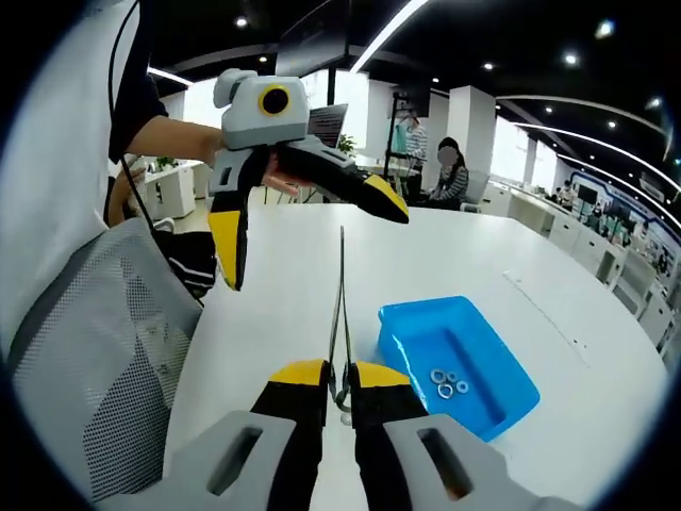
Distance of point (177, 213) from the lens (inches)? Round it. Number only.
102
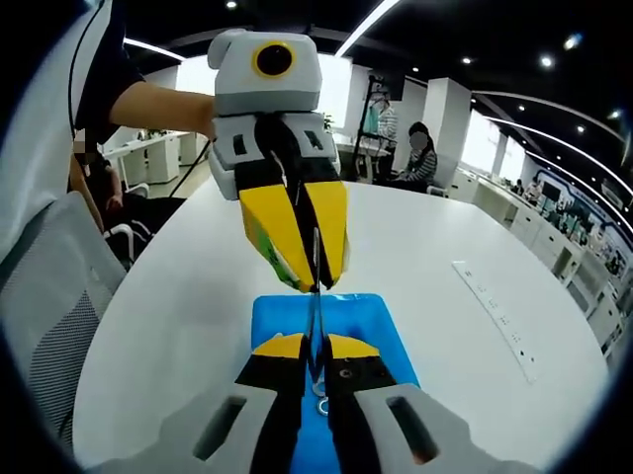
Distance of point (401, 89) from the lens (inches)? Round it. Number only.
50
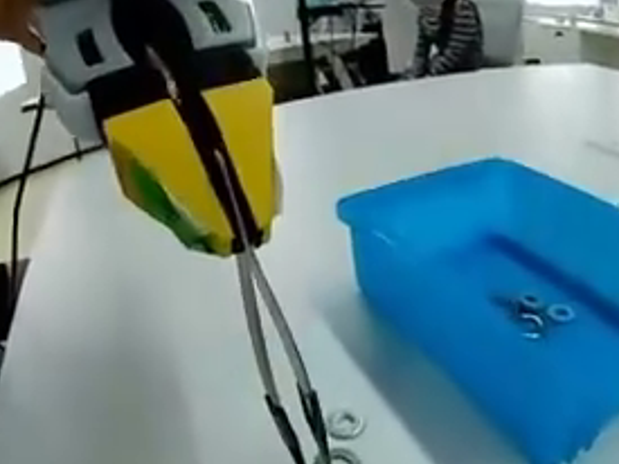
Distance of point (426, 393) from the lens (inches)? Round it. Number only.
8
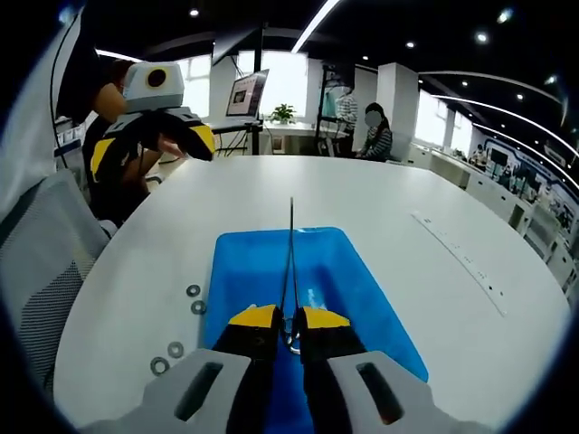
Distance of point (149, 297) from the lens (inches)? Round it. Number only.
6
